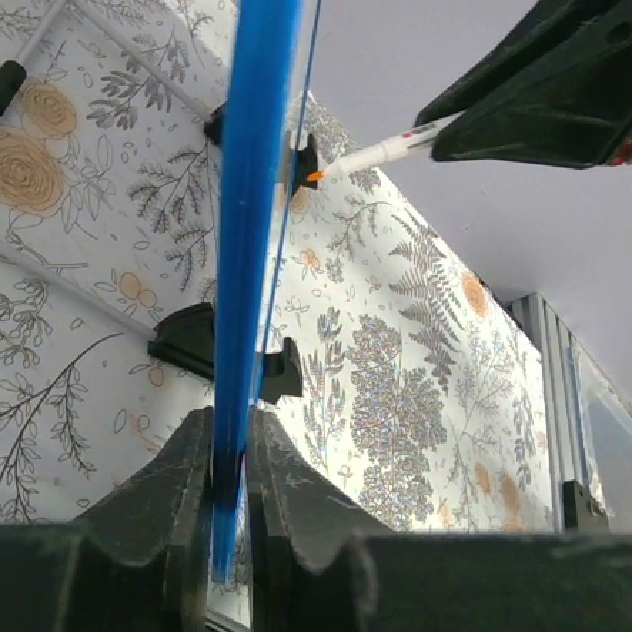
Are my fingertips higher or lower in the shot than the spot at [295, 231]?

In the shot, the fingertips appear lower than the spot at [295, 231].

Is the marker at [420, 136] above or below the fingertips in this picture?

The marker at [420, 136] appears above the fingertips in the picture.

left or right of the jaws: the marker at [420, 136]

Right, that's it.

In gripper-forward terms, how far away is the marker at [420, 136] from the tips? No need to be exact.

About 17 centimeters.

